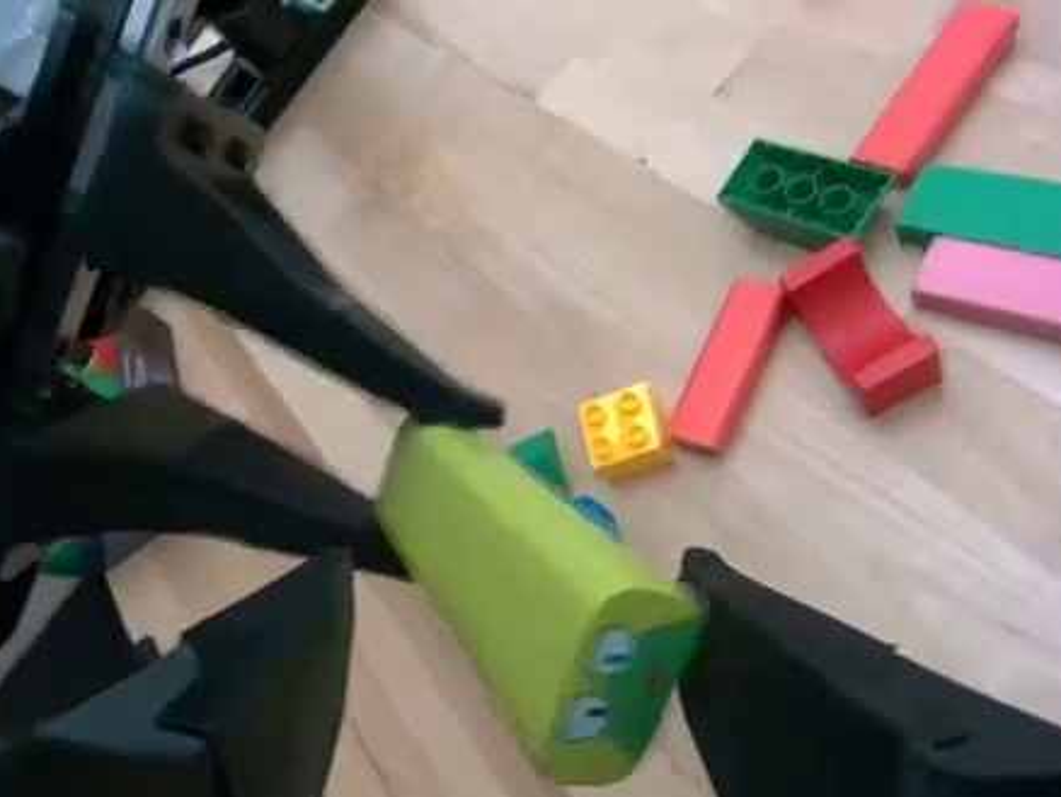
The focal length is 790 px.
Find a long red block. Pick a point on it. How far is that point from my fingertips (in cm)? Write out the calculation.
Where the fingertips would meet: at (520, 576), depth ≈ 10.9 cm
Long red block: at (975, 39), depth ≈ 31.5 cm
Ahead = object depth − fingertip depth = 31.5 − 10.9 = 20.6 cm
Right of the fingertips ≈ 20.5 cm
Down from the fingertips ≈ -18.2 cm
Distance = √(ahead² + right² + down²) = √(20.6² + 20.5² + (-18.2)²) = 34.3 cm
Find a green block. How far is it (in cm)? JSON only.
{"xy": [1023, 214], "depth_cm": 28.7}
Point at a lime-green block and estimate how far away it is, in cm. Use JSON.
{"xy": [575, 628], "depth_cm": 9.1}
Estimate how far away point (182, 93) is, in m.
0.119
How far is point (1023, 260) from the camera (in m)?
0.282
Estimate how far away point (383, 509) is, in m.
0.144
